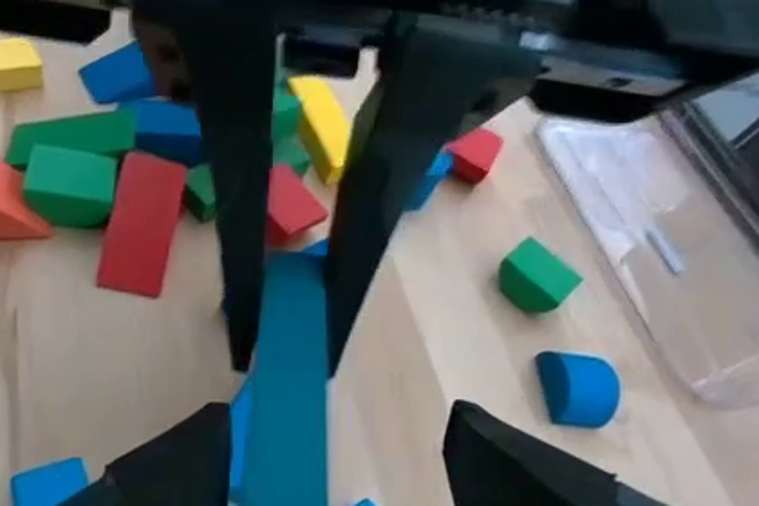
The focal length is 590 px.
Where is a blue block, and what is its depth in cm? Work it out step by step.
Location: (579, 376)
Endpoints: (573, 424), (580, 354)
Apparent size = √((580 - 573)² + (424 - 354)²) = 70 px
Actual size ≈ 3.5 cm
Depth = focal length × actual size / apparent size = 590 × 3.5 / 70 = 29.5 cm
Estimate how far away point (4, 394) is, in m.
0.230
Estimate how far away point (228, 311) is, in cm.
13.3
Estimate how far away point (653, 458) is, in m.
0.297
